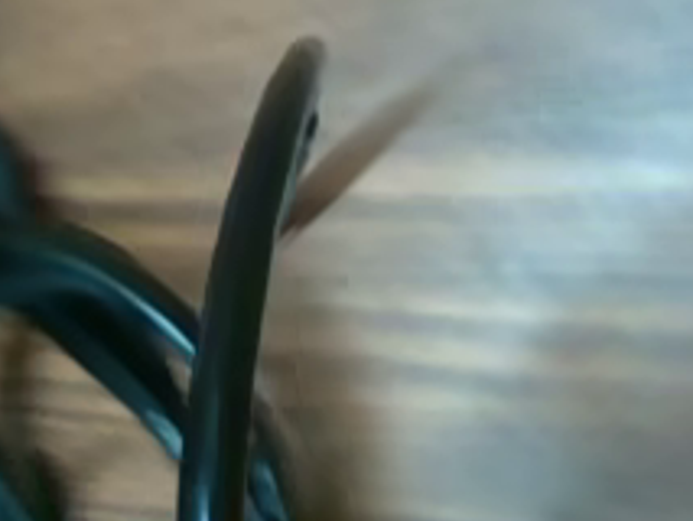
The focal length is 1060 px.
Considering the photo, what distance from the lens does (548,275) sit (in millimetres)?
199

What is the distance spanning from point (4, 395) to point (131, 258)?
49mm

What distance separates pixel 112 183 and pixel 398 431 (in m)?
0.082

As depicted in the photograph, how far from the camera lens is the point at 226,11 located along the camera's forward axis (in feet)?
0.721

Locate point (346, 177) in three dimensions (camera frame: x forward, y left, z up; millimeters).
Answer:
(211, 0, 17)

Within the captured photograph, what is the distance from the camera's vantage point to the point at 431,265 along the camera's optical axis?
20.6cm

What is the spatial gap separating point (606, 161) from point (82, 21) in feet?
0.388

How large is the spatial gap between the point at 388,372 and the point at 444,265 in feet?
0.078

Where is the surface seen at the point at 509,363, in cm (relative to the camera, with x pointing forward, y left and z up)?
(20.2, -3.0, -1.9)

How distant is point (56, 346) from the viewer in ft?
0.776

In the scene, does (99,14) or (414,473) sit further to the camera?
(99,14)

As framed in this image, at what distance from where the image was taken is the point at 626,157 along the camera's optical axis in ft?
0.635

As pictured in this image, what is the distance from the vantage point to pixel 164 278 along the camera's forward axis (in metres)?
0.226

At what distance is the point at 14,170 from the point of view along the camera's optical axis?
0.783 feet

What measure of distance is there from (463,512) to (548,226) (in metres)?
0.056

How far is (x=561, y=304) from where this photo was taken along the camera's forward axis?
198mm

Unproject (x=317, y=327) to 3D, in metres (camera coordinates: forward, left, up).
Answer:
(0.215, 0.006, -0.013)

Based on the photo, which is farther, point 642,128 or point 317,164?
point 317,164

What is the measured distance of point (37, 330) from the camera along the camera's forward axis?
238 millimetres

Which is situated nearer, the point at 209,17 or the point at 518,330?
the point at 518,330
